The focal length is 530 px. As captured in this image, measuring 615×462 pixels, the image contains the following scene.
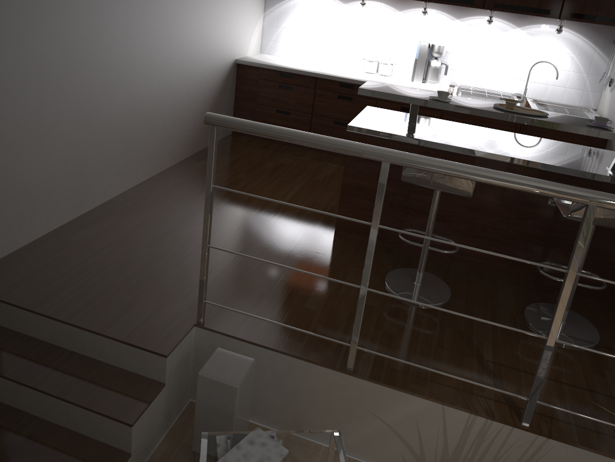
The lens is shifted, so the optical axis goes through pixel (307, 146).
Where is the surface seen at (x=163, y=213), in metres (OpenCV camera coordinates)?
(-0.99, 0.46, 3.62)

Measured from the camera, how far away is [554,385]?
2442 mm

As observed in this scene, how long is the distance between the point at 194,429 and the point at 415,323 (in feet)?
3.96

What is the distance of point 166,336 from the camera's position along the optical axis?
2438 mm

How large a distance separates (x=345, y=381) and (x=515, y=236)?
1.51 meters

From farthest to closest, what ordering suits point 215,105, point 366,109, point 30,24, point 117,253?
point 215,105
point 366,109
point 117,253
point 30,24

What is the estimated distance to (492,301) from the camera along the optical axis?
10.1ft

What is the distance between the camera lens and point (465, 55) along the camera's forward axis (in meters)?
5.29

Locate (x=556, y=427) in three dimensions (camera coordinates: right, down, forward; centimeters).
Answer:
(104, 117, 219)

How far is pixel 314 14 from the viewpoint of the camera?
563cm

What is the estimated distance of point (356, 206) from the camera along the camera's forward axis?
353 centimetres

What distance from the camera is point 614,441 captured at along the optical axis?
216cm

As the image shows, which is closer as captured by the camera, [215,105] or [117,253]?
[117,253]

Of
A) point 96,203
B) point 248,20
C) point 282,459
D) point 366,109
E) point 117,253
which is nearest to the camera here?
point 282,459

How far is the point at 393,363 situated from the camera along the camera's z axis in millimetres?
2453

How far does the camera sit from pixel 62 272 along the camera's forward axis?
282 cm

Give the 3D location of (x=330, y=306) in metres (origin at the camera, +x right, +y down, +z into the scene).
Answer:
(0.12, 0.86, 2.82)

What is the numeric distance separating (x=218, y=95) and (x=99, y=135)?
176 centimetres

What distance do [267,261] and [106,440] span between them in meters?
0.98

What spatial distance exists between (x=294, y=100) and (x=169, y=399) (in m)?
3.31

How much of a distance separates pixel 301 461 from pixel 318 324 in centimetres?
76

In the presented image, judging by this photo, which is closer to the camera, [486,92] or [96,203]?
[96,203]

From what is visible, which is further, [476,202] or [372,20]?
[372,20]
